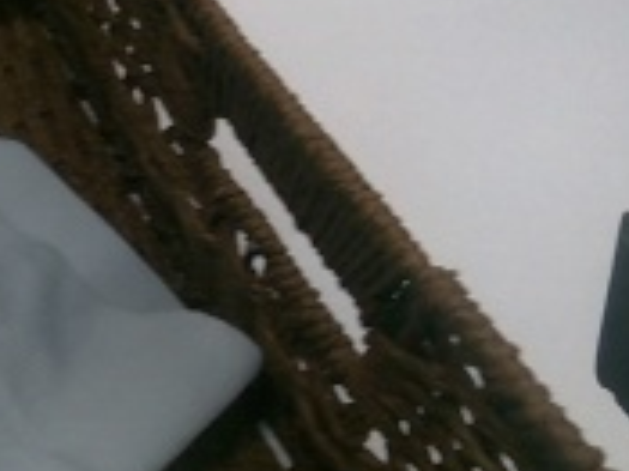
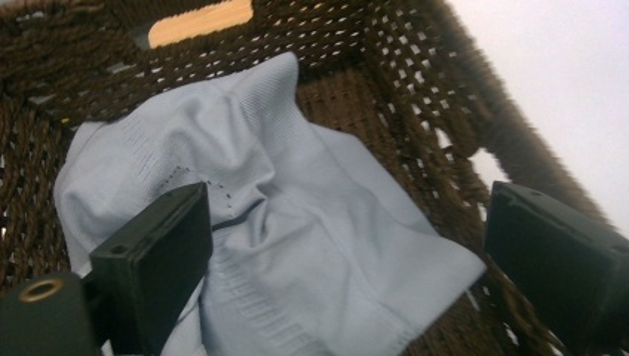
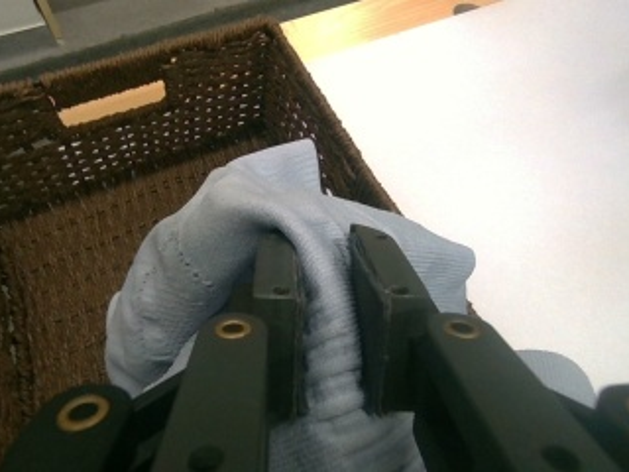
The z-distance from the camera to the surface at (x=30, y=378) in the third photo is 282 mm.
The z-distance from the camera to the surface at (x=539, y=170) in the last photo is 448 mm.
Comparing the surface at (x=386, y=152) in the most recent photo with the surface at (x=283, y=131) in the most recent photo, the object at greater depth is the surface at (x=386, y=152) in the most recent photo.
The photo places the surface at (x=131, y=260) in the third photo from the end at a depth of 264 mm.
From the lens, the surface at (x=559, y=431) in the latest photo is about 53 mm away.
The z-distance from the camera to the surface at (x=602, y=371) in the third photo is 355 mm.
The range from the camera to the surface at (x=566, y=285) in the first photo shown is 303 mm.
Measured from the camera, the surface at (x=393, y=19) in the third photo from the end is 363 mm away.
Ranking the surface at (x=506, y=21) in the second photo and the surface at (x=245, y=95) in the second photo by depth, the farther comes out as the surface at (x=506, y=21) in the second photo.
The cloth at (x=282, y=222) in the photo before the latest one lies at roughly 190 mm from the camera.
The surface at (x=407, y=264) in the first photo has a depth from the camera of 163 mm.
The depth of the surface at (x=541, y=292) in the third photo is 381 mm.
